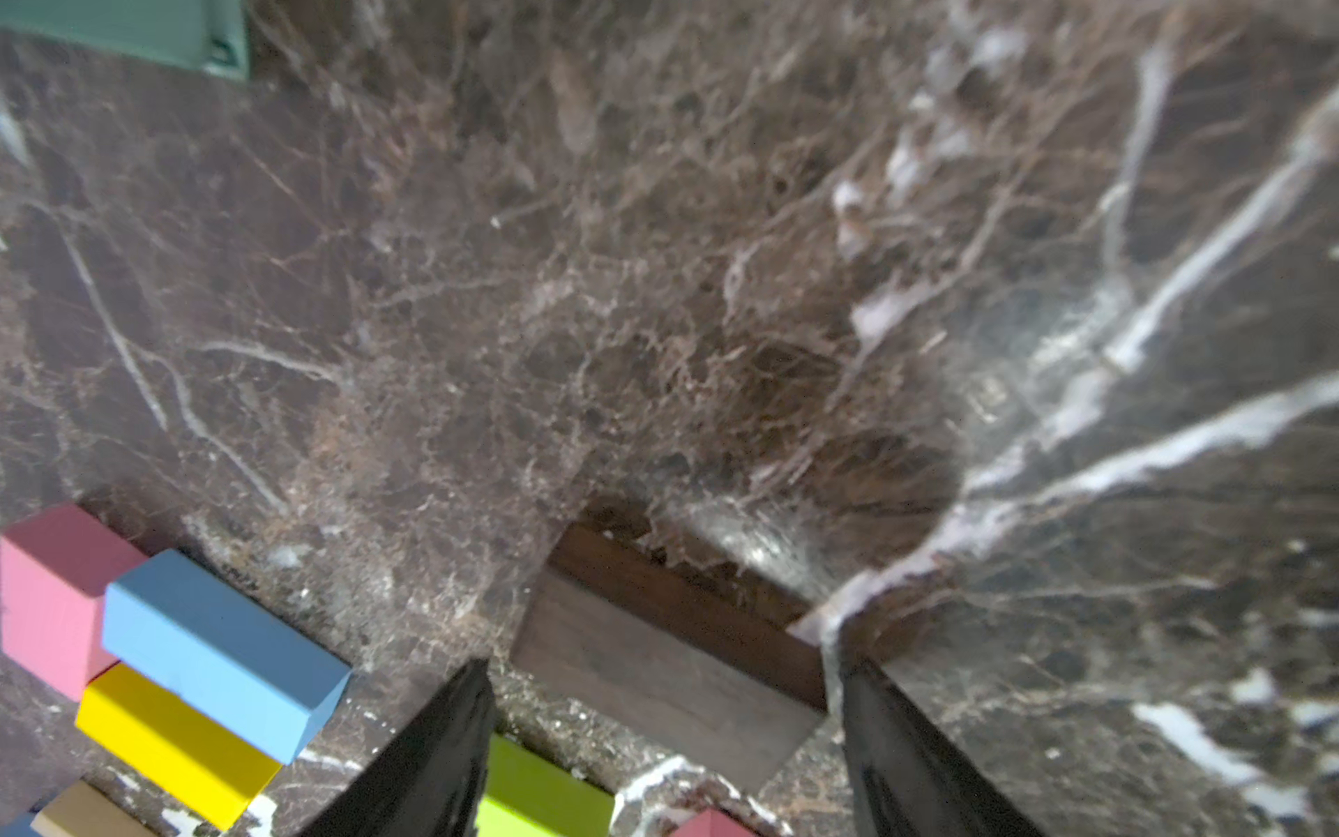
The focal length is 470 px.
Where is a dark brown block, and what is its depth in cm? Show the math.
Pixel: (653, 629)
Edge pixels: (634, 732), (709, 591)
Span in pixels = √((709 − 634)² + (732 − 591)²) = 160 px
Actual span ≈ 3.2 cm
Distance from the camera = focal length × actual span / span in pixels = 470 × 3.2 / 160 = 9.4 cm
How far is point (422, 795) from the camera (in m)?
0.069
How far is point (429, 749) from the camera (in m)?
0.071
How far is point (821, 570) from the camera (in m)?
0.092
